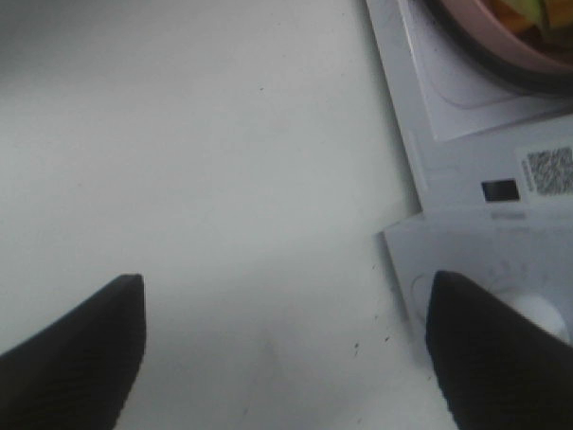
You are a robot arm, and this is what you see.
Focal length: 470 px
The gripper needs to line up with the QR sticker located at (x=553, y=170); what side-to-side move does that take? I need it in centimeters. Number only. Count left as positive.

-10.7

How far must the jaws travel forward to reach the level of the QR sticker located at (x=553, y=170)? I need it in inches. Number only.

3.0

